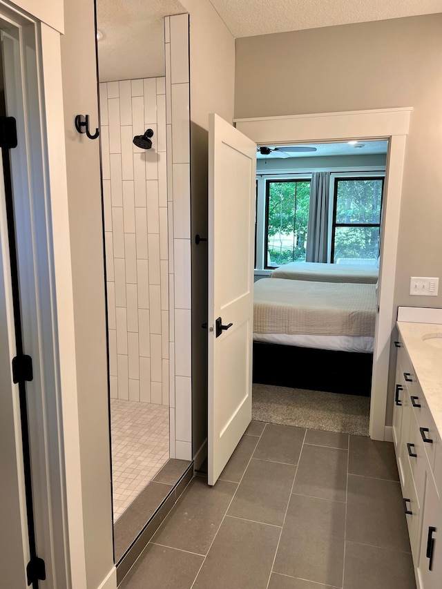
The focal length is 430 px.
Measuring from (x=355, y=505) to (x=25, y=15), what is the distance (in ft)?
8.34

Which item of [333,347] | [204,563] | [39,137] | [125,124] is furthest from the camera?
[333,347]

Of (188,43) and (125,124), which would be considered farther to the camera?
(125,124)

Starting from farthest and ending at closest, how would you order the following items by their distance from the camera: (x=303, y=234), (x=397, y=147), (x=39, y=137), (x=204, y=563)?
(x=303, y=234), (x=397, y=147), (x=204, y=563), (x=39, y=137)

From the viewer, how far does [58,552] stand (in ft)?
4.76

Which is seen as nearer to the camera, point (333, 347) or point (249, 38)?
point (249, 38)

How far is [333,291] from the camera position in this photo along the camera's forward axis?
494 cm

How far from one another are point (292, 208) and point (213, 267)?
6201 mm

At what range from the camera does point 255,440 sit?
3021mm

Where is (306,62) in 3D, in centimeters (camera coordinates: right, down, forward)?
(55, -149, 279)

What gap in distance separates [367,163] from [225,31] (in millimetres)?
5244

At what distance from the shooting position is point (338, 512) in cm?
229

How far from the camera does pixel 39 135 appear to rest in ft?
4.03

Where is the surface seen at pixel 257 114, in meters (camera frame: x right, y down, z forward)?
(0.25, -1.23, 2.95)

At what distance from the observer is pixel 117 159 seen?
327cm

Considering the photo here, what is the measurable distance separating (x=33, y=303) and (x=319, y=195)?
6962 millimetres

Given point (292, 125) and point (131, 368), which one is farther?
point (131, 368)

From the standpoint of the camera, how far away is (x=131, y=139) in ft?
10.5

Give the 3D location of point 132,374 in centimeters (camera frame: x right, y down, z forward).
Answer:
(-72, 65, 351)

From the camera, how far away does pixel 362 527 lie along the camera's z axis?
2.16m

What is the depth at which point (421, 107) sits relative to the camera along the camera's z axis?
8.63 ft

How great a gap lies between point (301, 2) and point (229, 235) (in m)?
1.34

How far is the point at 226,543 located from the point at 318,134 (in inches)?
95.7
